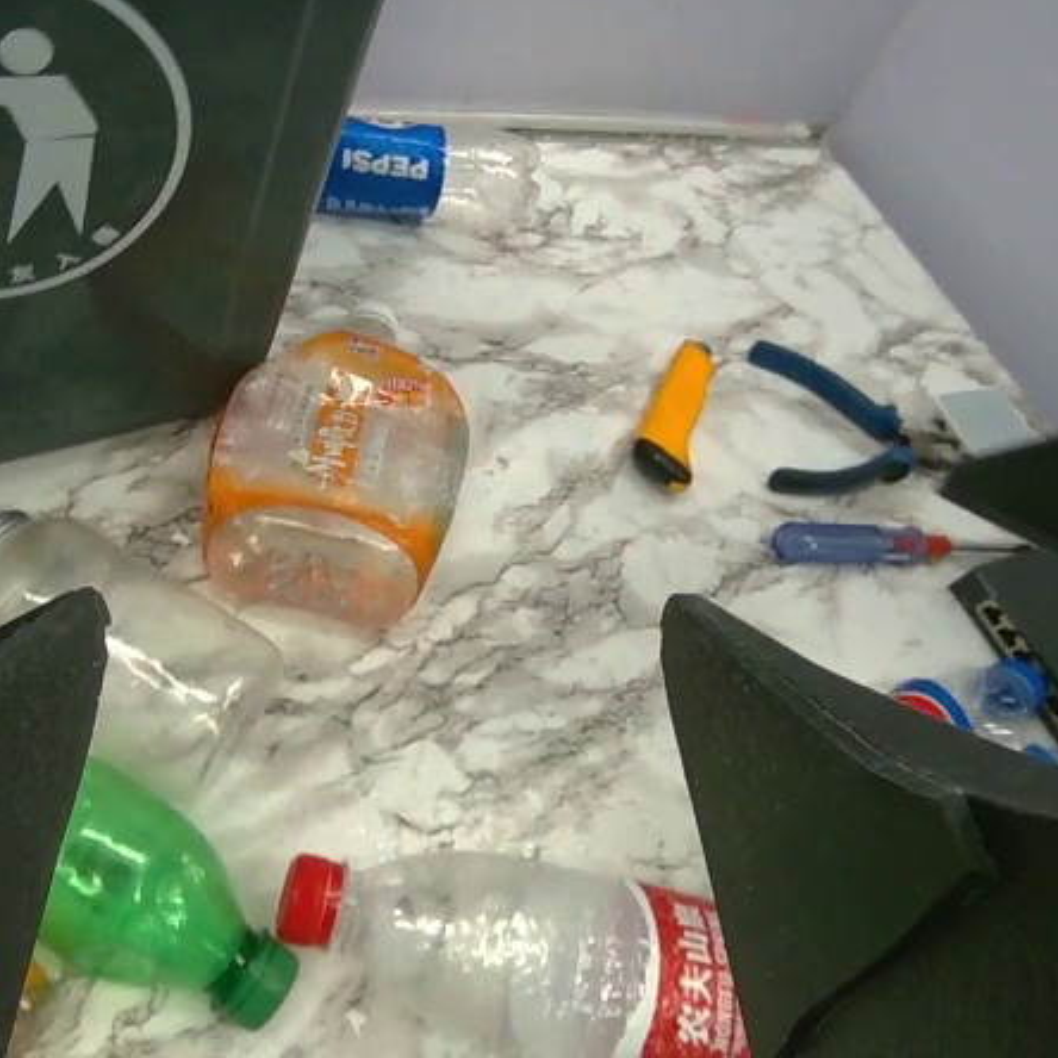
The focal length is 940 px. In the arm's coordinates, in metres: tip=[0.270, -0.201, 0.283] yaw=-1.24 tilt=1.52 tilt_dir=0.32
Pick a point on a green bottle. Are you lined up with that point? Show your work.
Green bottle: at (144, 913)
Going straight down, the gripper lands at: (221, 928)
Error right in the image ≈ -0.028 m
Error up in the image ≈ 0.000 m
Image right, in the arm's axes = (cos(yaw), sin(yaw)) = (cos(-1.24), sin(-1.24)) = (0.325, -0.946)
Image up, in the arm's axes = (-sin(yaw), cos(yaw)) = (0.946, 0.325)
Move = error right × image right + error up × image up = -0.028 × (0.325, -0.946) + 0.000 × (0.946, 0.325) = (-0.009, 0.026) m
Target = tip + move = (0.270, -0.201) + (-0.009, 0.026) = (0.261, -0.175) m
Distance to move = √((-0.009)² + 0.026²) = 0.028 m
Lined up (within 0.02 m)? 0.028 ≥ 0.02, so no
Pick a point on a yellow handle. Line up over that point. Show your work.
Yellow handle: at (663, 449)
Going straight down, the gripper lands at: (221, 928)
Error right in the image ≈ 0.217 m
Error up in the image ≈ 0.270 m
Image right, in the arm's axes = (cos(yaw), sin(yaw)) = (cos(-1.24), sin(-1.24)) = (0.325, -0.946)
Image up, in the arm's axes = (-sin(yaw), cos(yaw)) = (0.946, 0.325)
Move = error right × image right + error up × image up = 0.217 × (0.325, -0.946) + 0.270 × (0.946, 0.325) = (0.326, -0.118) m
Target = tip + move = (0.270, -0.201) + (0.326, -0.118) = (0.596, -0.319) m
Distance to move = √(0.326² + (-0.118)²) = 0.347 m
Lined up before the move (within 0.02 m)? 0.347 ≥ 0.02, so no
